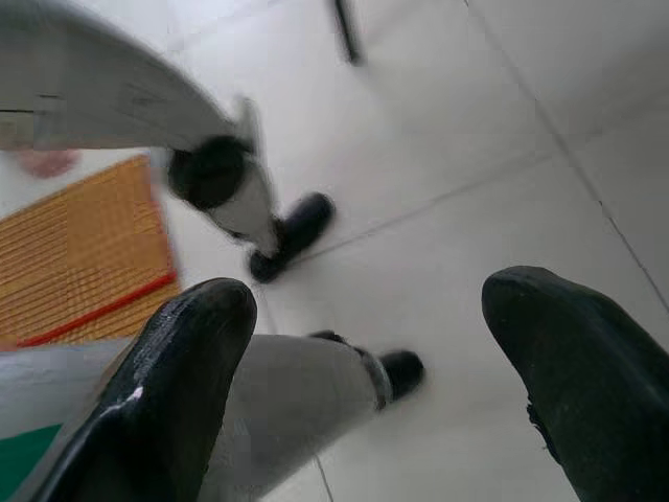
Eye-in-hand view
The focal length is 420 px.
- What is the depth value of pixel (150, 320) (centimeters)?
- Roughly 7.5 cm.
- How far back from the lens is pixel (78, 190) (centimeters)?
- Roughly 84.0 cm.
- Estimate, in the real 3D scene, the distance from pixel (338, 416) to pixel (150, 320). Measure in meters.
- Roughly 0.205 m.
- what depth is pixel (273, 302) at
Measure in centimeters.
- Roughly 68.1 cm.
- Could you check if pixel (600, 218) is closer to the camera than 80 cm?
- Yes.
